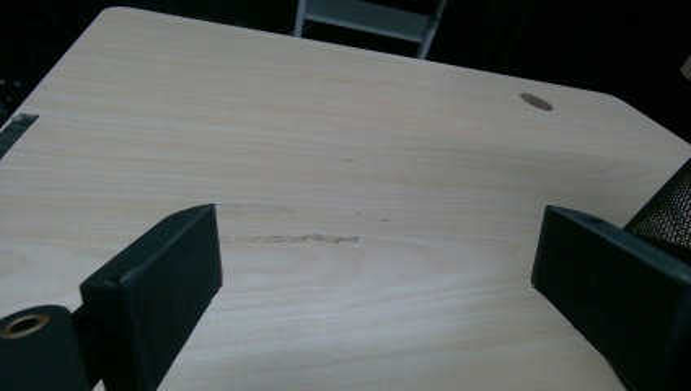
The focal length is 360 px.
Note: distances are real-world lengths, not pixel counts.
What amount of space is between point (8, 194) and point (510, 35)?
1764 millimetres

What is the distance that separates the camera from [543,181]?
0.338m

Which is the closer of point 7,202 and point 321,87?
point 7,202

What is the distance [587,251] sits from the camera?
0.266ft

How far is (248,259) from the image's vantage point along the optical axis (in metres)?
0.198

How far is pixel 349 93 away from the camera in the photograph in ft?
1.236

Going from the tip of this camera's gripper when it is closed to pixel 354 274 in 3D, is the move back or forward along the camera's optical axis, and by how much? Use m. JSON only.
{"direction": "forward", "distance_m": 0.093}

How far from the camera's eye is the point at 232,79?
34.0 centimetres

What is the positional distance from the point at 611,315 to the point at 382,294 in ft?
0.445

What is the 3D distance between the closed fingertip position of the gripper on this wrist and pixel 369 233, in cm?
12.1

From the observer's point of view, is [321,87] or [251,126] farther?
[321,87]

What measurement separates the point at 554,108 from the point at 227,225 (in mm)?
493

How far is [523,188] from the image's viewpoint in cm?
32.1

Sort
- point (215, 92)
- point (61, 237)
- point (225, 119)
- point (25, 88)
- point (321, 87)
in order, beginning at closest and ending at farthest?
1. point (61, 237)
2. point (225, 119)
3. point (215, 92)
4. point (321, 87)
5. point (25, 88)

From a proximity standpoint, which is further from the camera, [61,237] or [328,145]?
[328,145]

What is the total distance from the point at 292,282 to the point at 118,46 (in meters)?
0.301

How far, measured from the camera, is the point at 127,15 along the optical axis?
0.387 metres

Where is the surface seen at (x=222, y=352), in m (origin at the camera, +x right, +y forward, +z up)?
(-0.055, 0.158, -0.071)

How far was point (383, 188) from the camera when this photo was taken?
0.272m

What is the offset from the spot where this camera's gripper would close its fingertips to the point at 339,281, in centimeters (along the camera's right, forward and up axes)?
(-1.3, 8.8, -4.1)

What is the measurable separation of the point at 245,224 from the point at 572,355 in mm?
205

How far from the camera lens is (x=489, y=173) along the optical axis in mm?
326

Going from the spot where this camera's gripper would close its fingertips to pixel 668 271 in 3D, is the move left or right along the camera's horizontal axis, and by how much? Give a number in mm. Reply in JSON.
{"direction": "right", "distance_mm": 49}

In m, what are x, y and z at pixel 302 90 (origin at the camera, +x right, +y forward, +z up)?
(-0.044, 0.357, 0.106)

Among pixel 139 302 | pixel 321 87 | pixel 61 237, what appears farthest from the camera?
pixel 321 87

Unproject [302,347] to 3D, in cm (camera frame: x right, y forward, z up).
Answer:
(-2.1, 16.8, -7.2)

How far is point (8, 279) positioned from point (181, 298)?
5.82 inches
